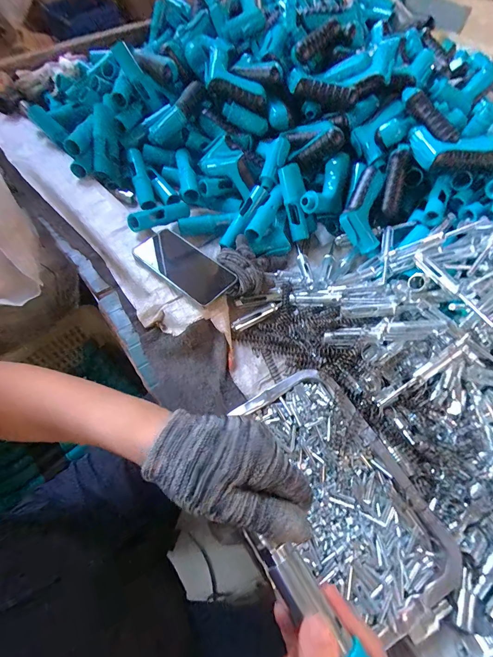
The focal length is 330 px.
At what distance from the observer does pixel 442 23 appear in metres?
0.923

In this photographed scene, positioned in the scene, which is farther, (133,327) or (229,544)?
(229,544)

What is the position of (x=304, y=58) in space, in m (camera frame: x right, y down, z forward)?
(0.103, -0.476, 0.574)

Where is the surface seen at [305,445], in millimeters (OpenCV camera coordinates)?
(70, 139, 385)

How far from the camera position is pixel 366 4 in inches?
37.14

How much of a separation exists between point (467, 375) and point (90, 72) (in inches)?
33.21

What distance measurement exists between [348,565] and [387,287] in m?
0.354

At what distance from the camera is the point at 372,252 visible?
0.545 metres

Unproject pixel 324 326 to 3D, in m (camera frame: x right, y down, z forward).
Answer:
(0.111, -0.002, 0.462)

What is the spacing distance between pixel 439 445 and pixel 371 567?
0.509ft

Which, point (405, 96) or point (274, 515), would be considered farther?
point (405, 96)

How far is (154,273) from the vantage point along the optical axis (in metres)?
0.482

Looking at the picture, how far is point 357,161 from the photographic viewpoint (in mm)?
574

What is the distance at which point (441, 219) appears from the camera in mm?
514

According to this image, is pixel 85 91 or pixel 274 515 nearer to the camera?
pixel 274 515

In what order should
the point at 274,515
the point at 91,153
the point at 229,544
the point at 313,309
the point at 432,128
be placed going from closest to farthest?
1. the point at 274,515
2. the point at 313,309
3. the point at 432,128
4. the point at 91,153
5. the point at 229,544

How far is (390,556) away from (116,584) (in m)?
0.429

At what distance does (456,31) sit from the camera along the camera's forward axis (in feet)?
3.017

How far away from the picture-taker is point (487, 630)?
315mm

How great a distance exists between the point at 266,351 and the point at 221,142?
0.399 metres

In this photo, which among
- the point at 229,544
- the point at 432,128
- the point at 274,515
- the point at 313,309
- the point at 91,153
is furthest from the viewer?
the point at 229,544

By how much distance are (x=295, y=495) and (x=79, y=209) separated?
1.764 ft

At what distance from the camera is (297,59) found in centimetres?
57.7
